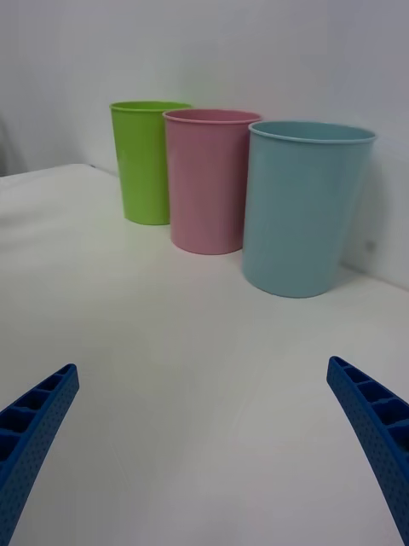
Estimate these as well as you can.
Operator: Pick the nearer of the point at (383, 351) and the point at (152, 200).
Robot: The nearer one is the point at (383, 351).
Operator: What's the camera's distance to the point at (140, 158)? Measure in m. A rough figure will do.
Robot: That's 0.63 m.
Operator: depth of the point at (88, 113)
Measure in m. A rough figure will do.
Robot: It's roughly 0.99 m from the lens.
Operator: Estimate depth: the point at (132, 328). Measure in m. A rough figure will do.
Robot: Maybe 0.43 m.
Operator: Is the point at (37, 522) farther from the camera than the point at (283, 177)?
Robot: No
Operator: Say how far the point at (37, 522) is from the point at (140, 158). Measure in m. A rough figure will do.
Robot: Best guess: 0.56 m.
